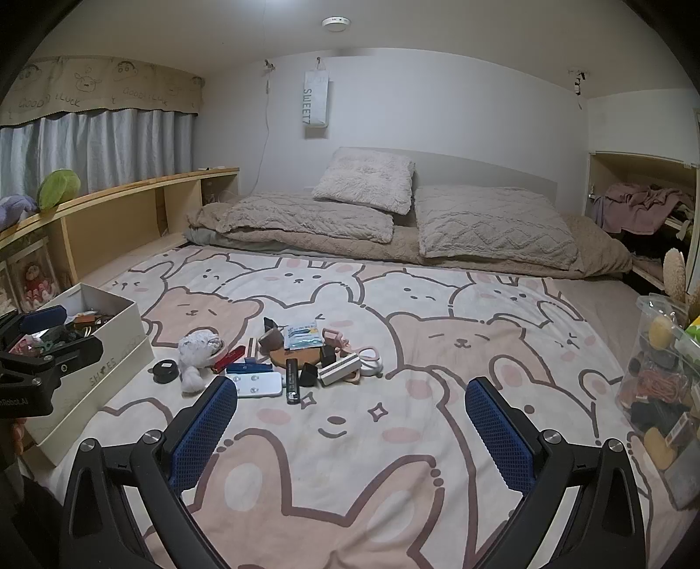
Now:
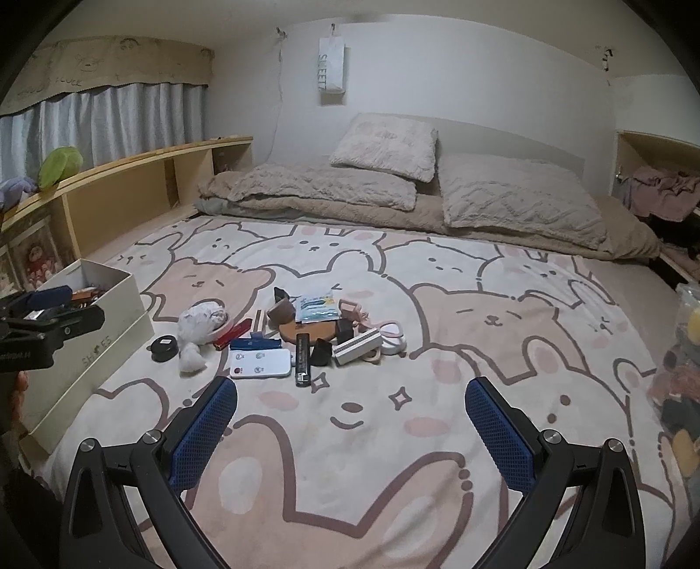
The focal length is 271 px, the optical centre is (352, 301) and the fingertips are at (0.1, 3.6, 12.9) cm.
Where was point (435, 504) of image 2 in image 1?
[411, 497]
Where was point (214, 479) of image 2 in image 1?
[220, 484]
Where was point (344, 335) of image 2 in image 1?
[328, 360]
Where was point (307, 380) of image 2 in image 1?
[297, 398]
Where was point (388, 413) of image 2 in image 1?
[368, 425]
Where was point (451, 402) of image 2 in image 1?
[423, 415]
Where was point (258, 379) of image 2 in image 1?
[254, 398]
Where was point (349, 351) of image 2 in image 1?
[332, 373]
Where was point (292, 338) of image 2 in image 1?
[282, 363]
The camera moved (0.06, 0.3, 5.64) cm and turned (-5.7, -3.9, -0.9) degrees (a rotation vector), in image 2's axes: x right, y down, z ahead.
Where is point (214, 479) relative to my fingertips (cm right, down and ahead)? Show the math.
Match in image 1: (220, 484)
Lens distortion: too large to triangulate
Depth by eye ≈ 19.6 cm
Right of the camera ≈ -13.5 cm
Down from the camera ≈ 17.5 cm
Offset = (right, down, depth) - fingertips = (-13.5, 17.5, 19.6) - (0.1, 3.6, 12.9) = (-13.6, 13.9, 6.7) cm
If I closed now, would that point be between the fingertips? no
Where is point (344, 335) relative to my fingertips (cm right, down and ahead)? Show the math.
Match in image 1: (328, 360)
Lens distortion: small
Corrected for the turn = (328, 360) rotated by (5.7, 3.9, 0.9) degrees = (346, 332)
Parallax in y = 332 - 335 = -3 px, too small to triangulate
Depth by eye ≈ 37.8 cm
Right of the camera = (x - centre x) * depth / focal length = (344 - 352) * 37.8 / 271 = -1.1 cm
Down from the camera = (y - centre y) * depth / focal length = (335 - 301) * 37.8 / 271 = 4.7 cm
Offset = (right, down, depth) - fingertips = (-1.1, 4.7, 37.8) - (0.1, 3.6, 12.9) = (-1.2, 1.1, 24.9) cm
If I closed now, would that point be between the fingertips? no
